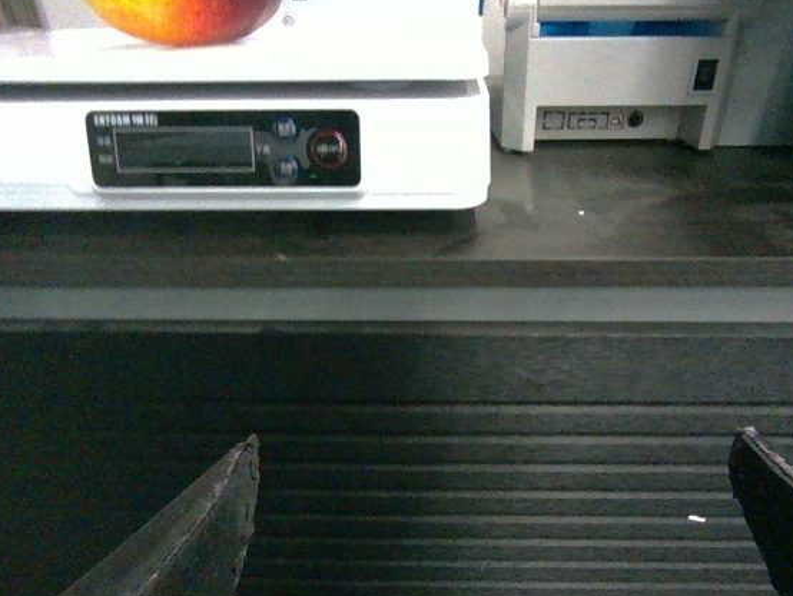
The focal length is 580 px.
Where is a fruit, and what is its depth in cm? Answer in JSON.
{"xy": [173, 7], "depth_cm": 30.4}
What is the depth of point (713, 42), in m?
0.42
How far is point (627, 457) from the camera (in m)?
0.34
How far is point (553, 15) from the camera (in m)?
0.42
